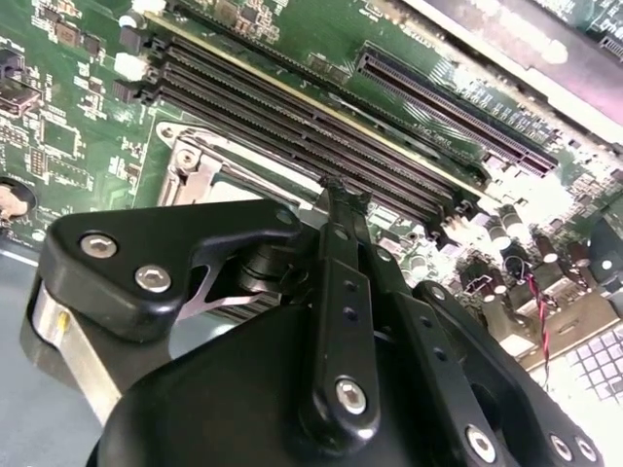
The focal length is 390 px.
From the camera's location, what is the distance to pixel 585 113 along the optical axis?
79 millimetres

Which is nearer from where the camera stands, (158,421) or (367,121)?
(158,421)

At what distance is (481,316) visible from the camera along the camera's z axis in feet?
0.712

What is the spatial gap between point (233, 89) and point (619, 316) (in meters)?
0.192

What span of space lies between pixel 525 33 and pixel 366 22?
7.5cm

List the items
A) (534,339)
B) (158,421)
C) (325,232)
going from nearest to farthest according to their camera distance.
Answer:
(158,421), (325,232), (534,339)

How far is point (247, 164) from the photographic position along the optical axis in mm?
174

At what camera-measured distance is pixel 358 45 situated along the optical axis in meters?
0.139

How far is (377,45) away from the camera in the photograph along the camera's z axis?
0.455 ft

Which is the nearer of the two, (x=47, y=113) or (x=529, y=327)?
(x=47, y=113)

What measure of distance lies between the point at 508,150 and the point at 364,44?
69mm

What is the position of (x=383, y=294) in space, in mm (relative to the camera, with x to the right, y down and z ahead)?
(19, 17, 103)

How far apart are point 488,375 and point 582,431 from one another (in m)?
0.021

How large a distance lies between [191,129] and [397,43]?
9.0cm

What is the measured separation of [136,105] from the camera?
6.40 inches

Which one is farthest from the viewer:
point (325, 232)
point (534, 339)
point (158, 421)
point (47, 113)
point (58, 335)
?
point (534, 339)

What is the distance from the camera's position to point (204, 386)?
6.0cm

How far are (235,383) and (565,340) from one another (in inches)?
7.27

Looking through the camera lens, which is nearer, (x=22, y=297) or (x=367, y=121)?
(x=367, y=121)

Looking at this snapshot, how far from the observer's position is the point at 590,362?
173 mm

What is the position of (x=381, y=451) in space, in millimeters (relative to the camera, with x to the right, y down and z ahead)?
(12, 36, 63)

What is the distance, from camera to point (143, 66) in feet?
0.446

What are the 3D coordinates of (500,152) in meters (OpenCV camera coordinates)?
(0.074, -0.031, 0.150)
